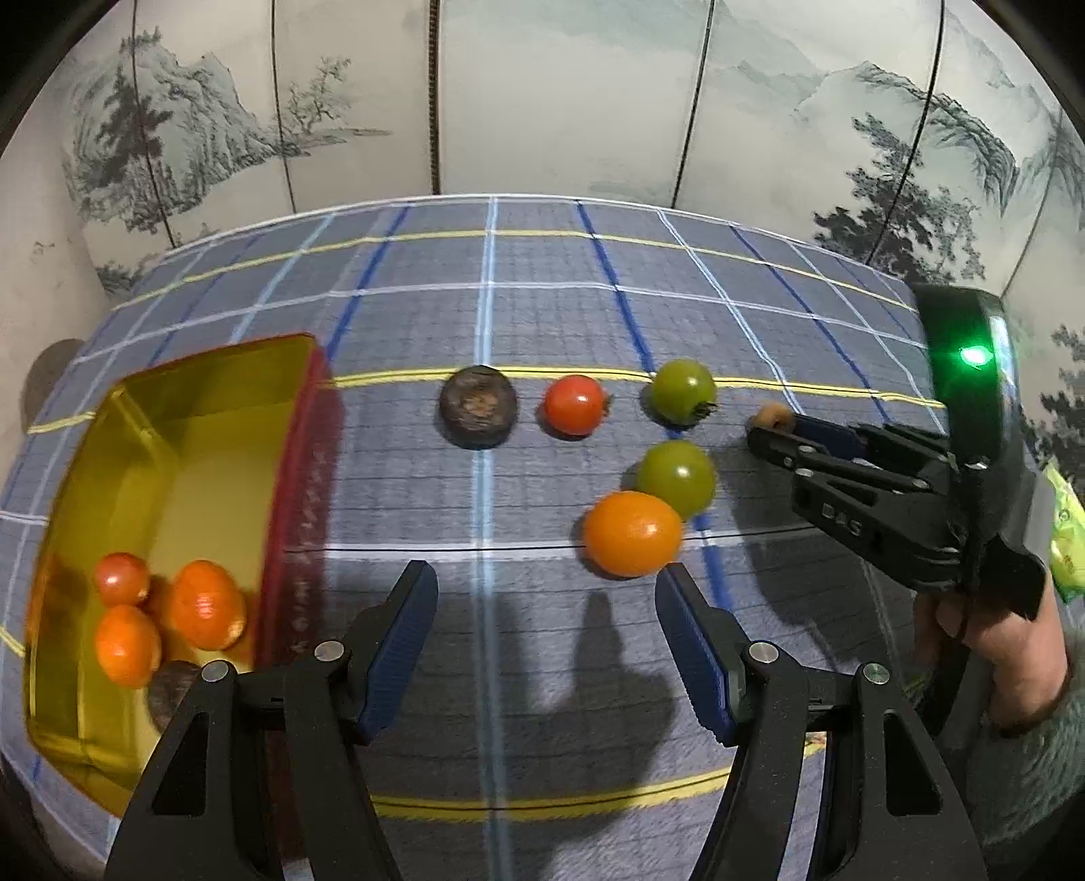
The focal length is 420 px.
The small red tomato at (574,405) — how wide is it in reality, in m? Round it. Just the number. 0.03
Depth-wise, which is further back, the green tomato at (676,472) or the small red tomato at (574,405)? small red tomato
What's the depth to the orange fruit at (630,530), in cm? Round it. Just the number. 15
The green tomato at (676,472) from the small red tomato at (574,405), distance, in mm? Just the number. 60
